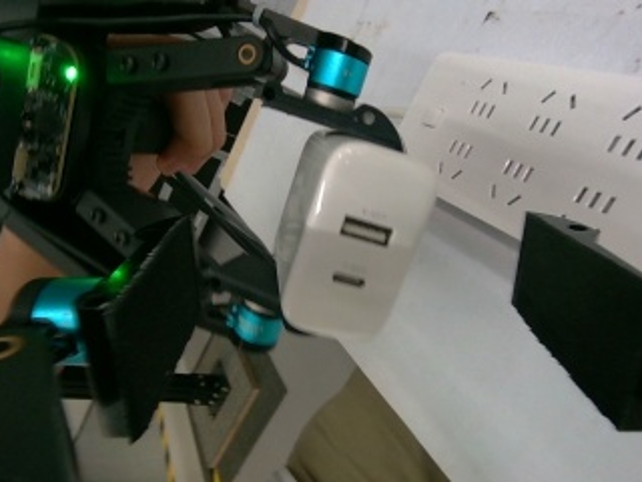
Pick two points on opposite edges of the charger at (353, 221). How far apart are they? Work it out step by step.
Physical size ≈ 5.3 cm
Edges: (316, 335), (378, 146)
Size in the image = sqrt((378 - 316)^2 + (335 - 146)^2) = 199 px
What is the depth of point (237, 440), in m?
1.713
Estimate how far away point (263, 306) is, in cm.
13.1
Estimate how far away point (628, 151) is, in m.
0.185
